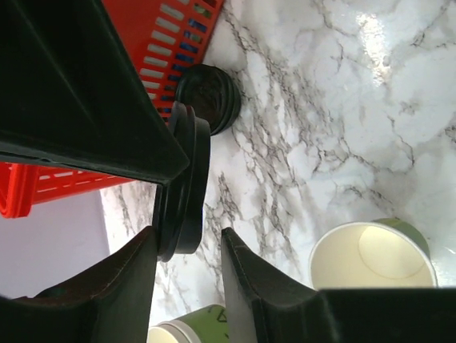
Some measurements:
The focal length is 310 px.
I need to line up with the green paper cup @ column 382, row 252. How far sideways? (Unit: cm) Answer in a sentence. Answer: The side offset from the fingertips to the green paper cup @ column 382, row 252 works out to 19.5cm right.
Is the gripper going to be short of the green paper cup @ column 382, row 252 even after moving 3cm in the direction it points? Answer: yes
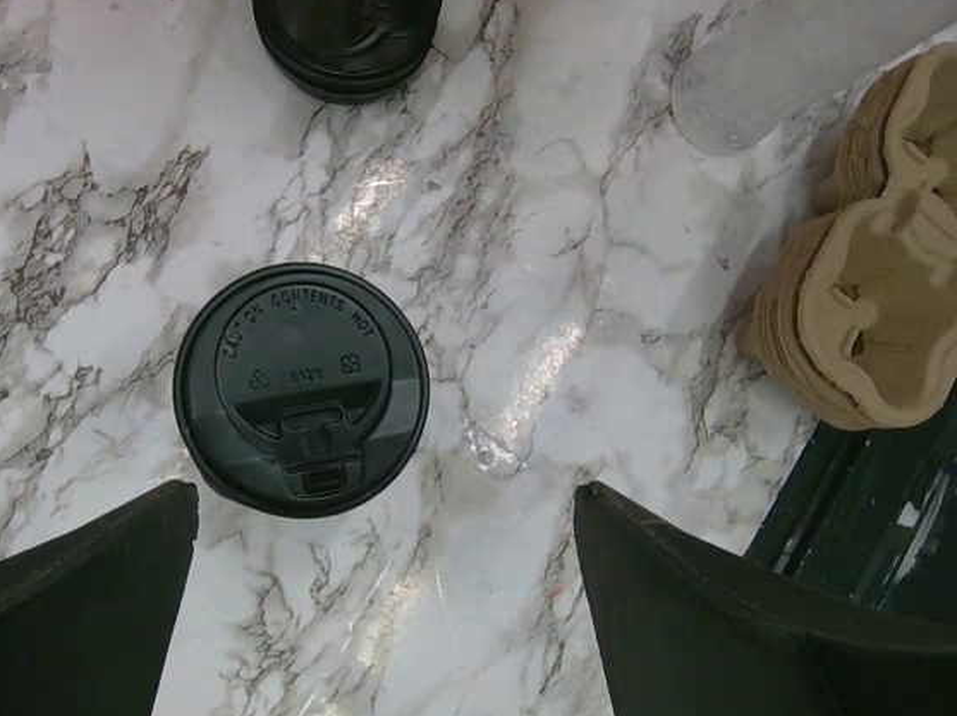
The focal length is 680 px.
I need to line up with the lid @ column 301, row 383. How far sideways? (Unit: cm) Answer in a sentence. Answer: The side offset from the fingertips to the lid @ column 301, row 383 works out to 3.1cm left.
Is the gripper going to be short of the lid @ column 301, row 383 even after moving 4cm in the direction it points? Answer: yes
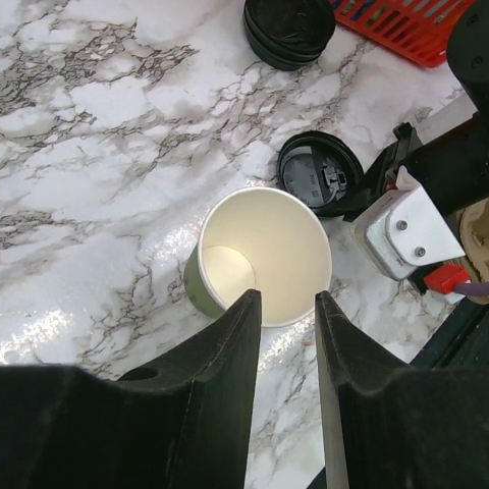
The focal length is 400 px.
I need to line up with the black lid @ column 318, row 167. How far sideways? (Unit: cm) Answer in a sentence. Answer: The side offset from the fingertips to the black lid @ column 318, row 167 works out to 2.1cm right.
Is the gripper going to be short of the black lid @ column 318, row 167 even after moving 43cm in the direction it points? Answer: no
